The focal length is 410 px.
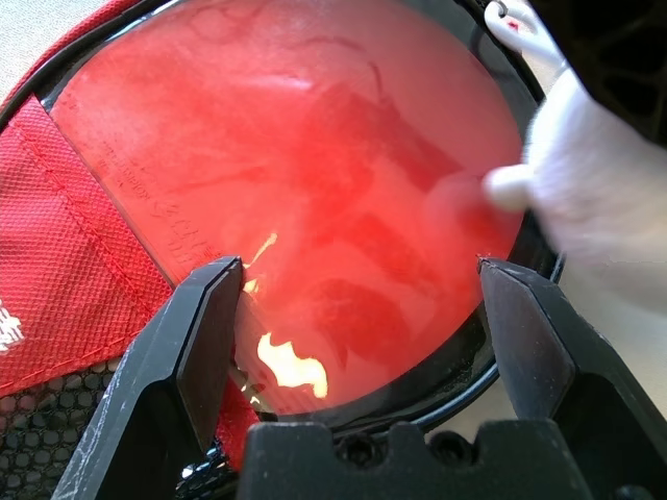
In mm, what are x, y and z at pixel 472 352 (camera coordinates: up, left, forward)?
(-31, -44, 125)

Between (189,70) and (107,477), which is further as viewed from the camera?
(189,70)

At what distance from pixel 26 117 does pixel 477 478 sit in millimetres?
142

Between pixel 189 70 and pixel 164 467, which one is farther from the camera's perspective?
pixel 189 70

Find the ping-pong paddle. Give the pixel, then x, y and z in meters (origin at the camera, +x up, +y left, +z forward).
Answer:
(313, 156), at (0.033, 0.005, 0.140)

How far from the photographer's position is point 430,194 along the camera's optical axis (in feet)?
0.468

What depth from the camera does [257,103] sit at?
144 millimetres

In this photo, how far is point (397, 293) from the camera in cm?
12.9

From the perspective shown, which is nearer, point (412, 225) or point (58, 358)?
point (58, 358)

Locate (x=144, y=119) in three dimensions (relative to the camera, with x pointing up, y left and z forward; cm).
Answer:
(4.3, 6.0, 13.2)

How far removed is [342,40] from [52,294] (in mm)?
134

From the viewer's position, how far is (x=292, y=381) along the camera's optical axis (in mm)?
116

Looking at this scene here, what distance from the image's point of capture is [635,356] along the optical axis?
136 millimetres

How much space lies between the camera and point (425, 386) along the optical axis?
12.1 cm

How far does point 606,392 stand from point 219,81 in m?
0.142

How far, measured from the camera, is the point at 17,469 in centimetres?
9.2

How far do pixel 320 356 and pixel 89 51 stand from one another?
12.5 cm

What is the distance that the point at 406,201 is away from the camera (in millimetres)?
140
